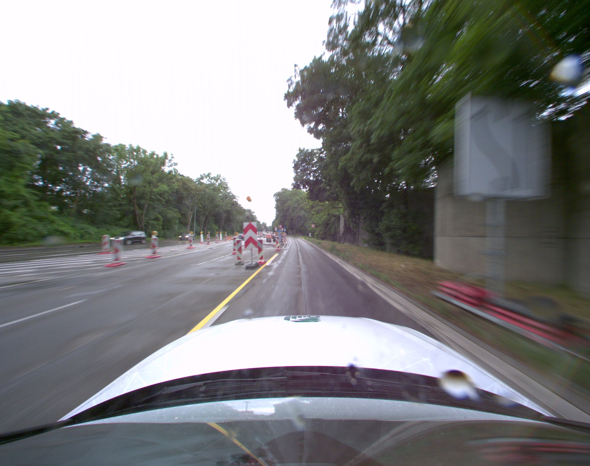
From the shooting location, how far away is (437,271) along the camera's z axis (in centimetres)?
736

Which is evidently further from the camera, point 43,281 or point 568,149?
point 43,281

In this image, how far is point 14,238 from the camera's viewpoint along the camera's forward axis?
19031 millimetres

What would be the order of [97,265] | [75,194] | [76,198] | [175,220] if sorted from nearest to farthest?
[97,265] < [76,198] < [75,194] < [175,220]

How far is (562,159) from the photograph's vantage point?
5632mm

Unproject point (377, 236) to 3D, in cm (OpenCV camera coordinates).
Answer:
(626, 36, 1759)

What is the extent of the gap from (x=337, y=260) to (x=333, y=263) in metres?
0.34

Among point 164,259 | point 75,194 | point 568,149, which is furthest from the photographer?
point 75,194

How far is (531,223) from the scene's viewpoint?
234 inches

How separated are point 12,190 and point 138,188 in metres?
13.4

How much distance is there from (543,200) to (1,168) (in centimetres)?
4103

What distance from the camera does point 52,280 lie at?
23.4 ft

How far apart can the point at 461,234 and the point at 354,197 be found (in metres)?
12.2

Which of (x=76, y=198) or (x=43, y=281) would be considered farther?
(x=76, y=198)

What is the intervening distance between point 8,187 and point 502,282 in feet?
112

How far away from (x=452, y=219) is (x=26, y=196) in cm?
3336

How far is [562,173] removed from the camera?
5612 mm

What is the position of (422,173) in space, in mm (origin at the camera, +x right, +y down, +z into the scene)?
(3959, -1822, 7069)

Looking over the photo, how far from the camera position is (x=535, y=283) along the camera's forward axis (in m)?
5.77

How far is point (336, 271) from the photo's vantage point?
8.76 metres

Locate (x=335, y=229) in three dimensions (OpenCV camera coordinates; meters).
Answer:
(6.48, -0.42, 39.72)

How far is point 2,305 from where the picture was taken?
4753 millimetres

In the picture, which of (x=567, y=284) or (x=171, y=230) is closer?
(x=567, y=284)
